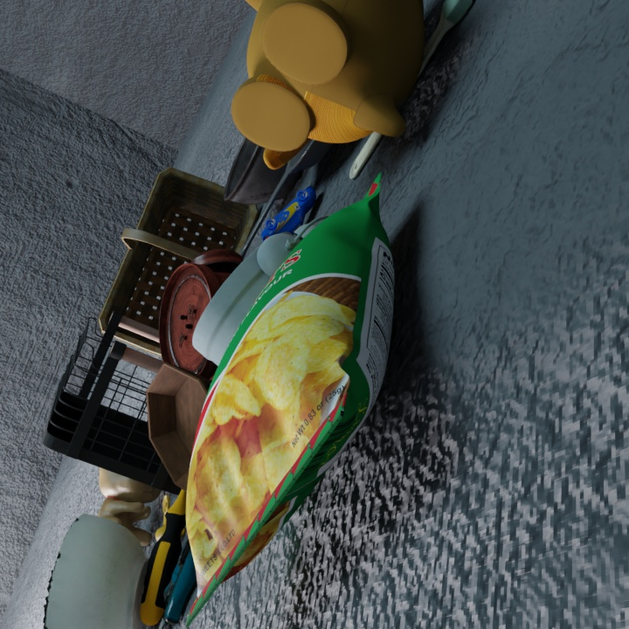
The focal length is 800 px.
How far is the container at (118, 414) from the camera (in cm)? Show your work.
Edges: (118, 311), (118, 474)
Real size ≈ 18.9 cm
Size in the image = 474 - 311 = 163 px
Depth = focal length × real size / size in the image = 800 × 18.9 / 163 = 92.8 cm
